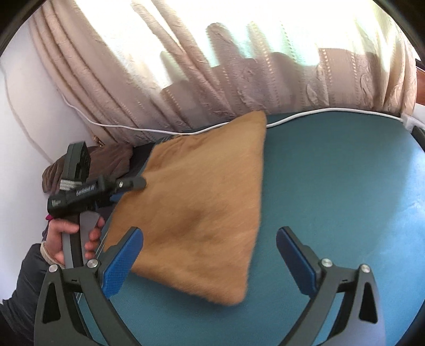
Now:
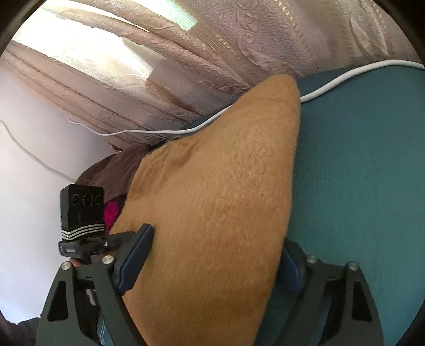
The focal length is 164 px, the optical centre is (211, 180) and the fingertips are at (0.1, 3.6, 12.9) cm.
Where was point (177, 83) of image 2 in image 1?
[184, 99]
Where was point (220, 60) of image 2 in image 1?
[223, 93]
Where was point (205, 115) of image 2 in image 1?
[194, 128]
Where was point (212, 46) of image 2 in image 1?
[222, 83]
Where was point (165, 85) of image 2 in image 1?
[174, 97]
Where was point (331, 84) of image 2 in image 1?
[287, 119]
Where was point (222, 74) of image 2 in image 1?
[221, 103]
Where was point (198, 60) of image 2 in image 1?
[211, 89]
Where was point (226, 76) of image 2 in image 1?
[223, 104]
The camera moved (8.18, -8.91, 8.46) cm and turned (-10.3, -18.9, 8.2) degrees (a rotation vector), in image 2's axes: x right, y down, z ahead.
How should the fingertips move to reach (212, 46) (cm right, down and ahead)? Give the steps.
Same point in image 1: (222, 83)
Lens distortion: large, but it has little effect on this depth
Without the rotation = (222, 83) rotated by (10.3, 18.9, -8.2) degrees = (265, 23)
Disparity in x = 265 − 212 = 53 px
Pixels from centre = 265 − 211 = 54 px
Depth = (focal length × move right − pixels from centre × move ahead) ÷ disparity = (164 × 8.18 − 54 × 8.46) ÷ 53 = (1341.52 − 456.84) ÷ 53 = 884.68 ÷ 53 = 16.7 cm
Right of the camera ≈ 0.1 cm
Down from the camera ≈ -18.1 cm
Offset = (right, down, depth) − fingertips = (0.1, -18.1, 16.7) − (0.1, 3.6, 12.9) = (0.0, -21.7, 3.8) cm
If I closed now, would that point be between the fingertips? no
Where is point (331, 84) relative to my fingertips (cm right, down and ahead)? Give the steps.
Same point in image 1: (287, 119)
Lens distortion: too large to triangulate
Depth ≈ 13.8 cm
Right of the camera ≈ 15.1 cm
Down from the camera ≈ -12.0 cm
Offset = (right, down, depth) − fingertips = (15.1, -12.0, 13.8) − (0.1, 3.6, 12.9) = (15.0, -15.6, 0.9) cm
If I closed now, would that point be between the fingertips? no
